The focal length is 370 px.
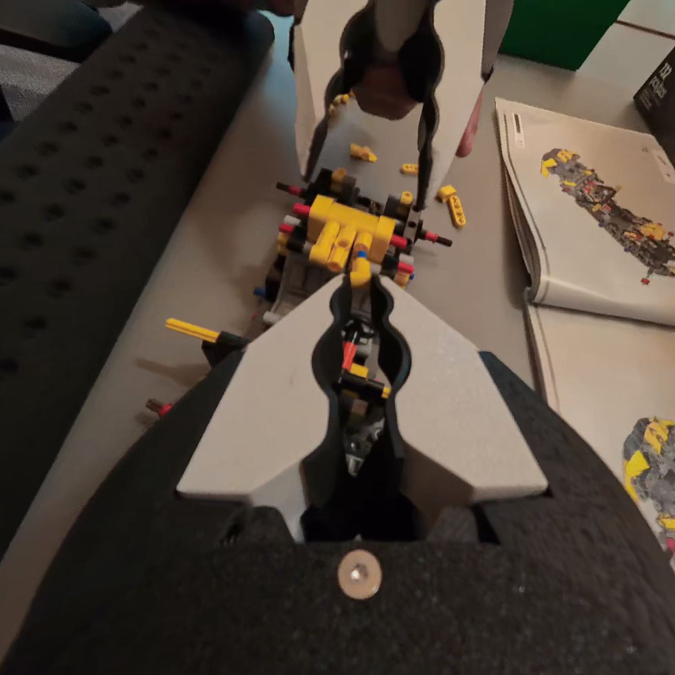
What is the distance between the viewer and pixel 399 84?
21.3 centimetres

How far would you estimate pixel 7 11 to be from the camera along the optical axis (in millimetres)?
345

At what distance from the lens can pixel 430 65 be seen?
174mm

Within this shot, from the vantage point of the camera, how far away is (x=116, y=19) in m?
0.40

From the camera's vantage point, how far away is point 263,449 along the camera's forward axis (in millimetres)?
73

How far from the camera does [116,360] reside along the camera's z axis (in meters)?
0.20

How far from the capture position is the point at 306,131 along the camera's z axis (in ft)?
0.53

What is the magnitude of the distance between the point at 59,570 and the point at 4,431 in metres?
0.14

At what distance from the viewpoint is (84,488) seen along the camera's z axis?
170 millimetres

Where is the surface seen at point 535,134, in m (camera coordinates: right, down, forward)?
(0.195, -0.201, 0.338)

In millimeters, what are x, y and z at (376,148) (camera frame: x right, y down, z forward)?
(34, -162, 303)

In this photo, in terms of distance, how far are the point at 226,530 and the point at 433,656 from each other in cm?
3.4

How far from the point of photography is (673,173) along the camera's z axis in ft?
1.10

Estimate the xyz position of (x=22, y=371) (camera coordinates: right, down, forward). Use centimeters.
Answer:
(-13.3, 1.3, 17.0)

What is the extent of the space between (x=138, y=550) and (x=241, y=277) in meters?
0.18
